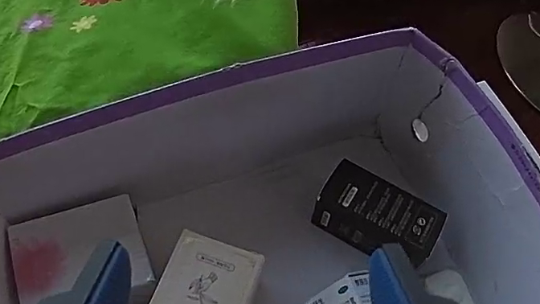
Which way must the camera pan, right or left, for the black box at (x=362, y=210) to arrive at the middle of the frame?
right
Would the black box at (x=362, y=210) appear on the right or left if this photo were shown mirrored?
left
